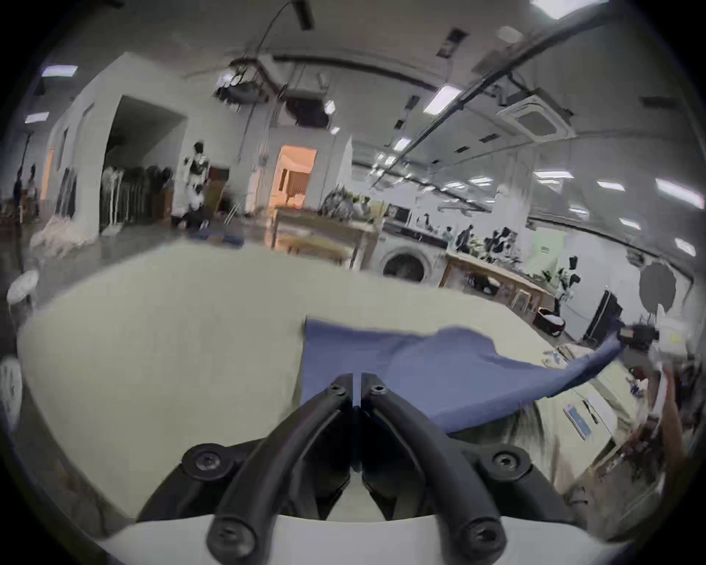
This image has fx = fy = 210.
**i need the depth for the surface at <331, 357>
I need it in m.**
0.423 m

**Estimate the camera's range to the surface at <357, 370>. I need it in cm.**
36.4 cm

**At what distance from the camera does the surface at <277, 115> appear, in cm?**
479.8 cm

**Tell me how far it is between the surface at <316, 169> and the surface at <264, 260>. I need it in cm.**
594.5 cm

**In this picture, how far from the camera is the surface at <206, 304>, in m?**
0.448 m

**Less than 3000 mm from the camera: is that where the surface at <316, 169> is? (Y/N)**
N

